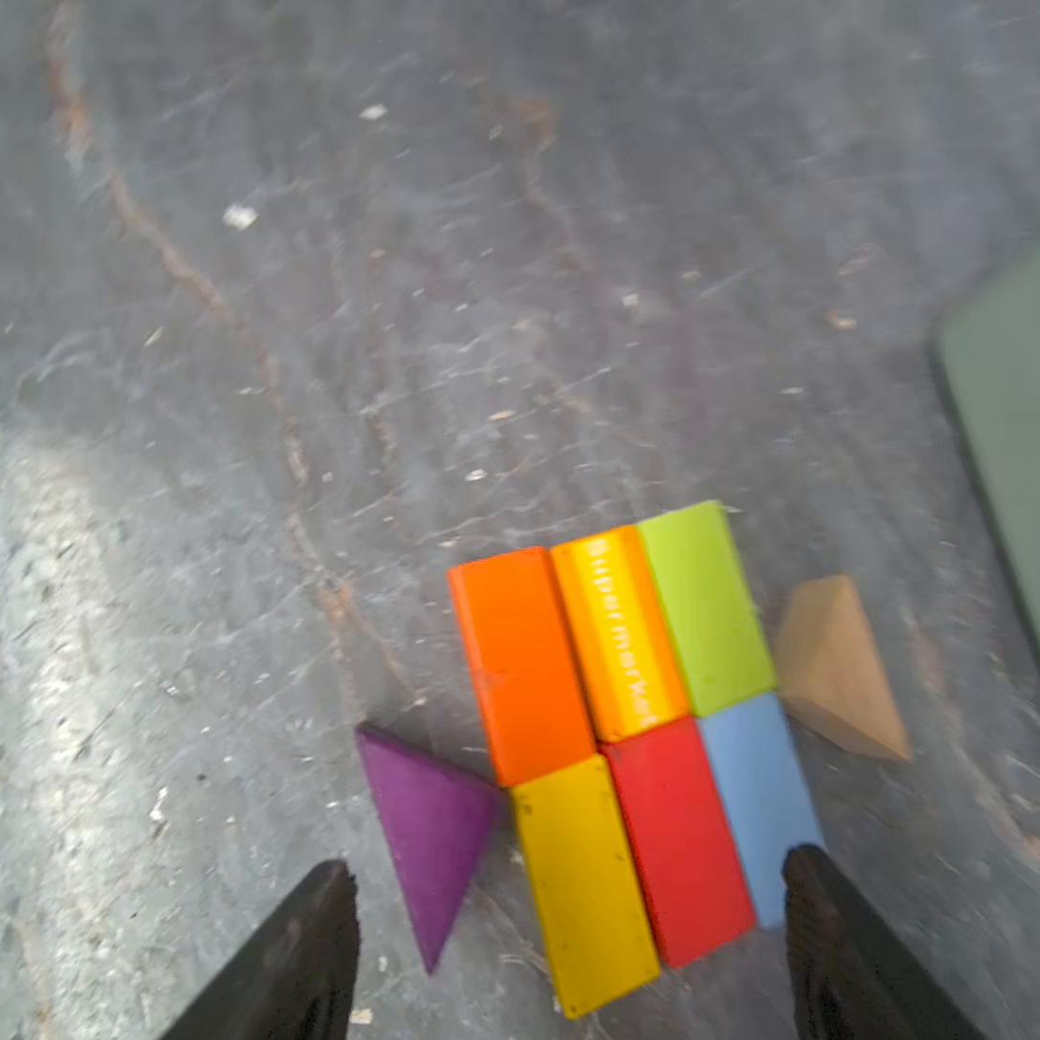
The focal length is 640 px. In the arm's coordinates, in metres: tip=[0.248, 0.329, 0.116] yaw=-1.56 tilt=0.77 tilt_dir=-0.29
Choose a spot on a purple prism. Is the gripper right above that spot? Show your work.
Purple prism: pixel (437, 804)
Spot straight below the gripper: (486, 839)
Gap right in the picture ≈ -0.014 m
Gap up in the picture ≈ 0.009 m
Picture right, in the arm's axes = (cos(yaw), sin(yaw)) = (cos(-1.56), sin(-1.56)) = (0.011, -1.000)
Picture up, in the arm's axes = (-sin(yaw), cos(yaw)) = (1.000, 0.011)
Move = gap right × picture right + gap up × picture up = -0.014 × (0.011, -1.000) + 0.009 × (1.000, 0.011) = (0.009, 0.014) m
New position = tip + move = (0.248, 0.329) + (0.009, 0.014) = (0.257, 0.343) m
Length of the move = √(0.009² + 0.014²) = 0.017 m
Lined up (within 0.02 m)? 0.017 < 0.02, so yes
